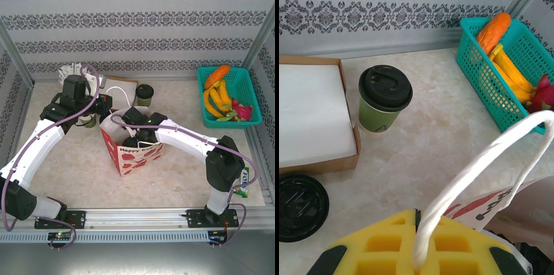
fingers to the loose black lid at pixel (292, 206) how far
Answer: 29.2 centimetres.
